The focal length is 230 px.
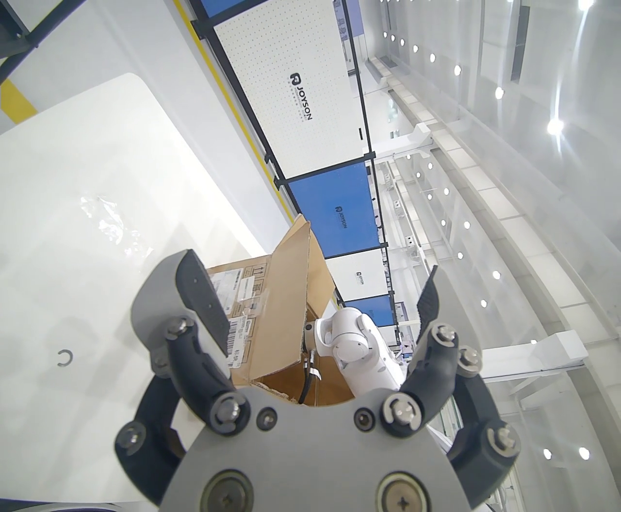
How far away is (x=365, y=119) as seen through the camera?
225.9cm

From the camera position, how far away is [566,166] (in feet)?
12.591

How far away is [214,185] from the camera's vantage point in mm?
584

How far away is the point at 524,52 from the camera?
391.3 cm

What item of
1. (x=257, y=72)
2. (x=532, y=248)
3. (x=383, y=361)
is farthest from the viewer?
(x=532, y=248)

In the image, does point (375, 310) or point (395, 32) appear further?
point (395, 32)

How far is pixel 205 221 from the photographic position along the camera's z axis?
0.528 metres

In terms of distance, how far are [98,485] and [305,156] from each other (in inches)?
104.45

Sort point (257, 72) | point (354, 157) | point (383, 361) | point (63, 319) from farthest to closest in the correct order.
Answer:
point (354, 157)
point (257, 72)
point (383, 361)
point (63, 319)

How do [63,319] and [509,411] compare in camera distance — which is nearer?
[63,319]

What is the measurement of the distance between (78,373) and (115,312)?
0.274 ft

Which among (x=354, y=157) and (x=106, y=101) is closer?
(x=106, y=101)

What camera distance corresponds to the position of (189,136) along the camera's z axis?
1.451 meters

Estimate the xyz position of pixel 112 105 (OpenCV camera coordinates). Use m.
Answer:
(-0.339, -0.247, 0.355)

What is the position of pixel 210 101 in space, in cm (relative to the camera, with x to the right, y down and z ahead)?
(-83.5, -119.8, 174.0)

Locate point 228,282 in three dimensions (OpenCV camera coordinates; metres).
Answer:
(-0.169, 0.050, 0.438)

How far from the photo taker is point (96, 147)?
1.057 feet

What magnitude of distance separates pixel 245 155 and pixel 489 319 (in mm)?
6807

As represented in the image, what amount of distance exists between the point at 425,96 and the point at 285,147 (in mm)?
7104

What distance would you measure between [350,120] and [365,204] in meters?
1.042

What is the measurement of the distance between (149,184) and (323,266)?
1.422ft

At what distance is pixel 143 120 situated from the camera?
412mm

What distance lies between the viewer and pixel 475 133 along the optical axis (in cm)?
581.7
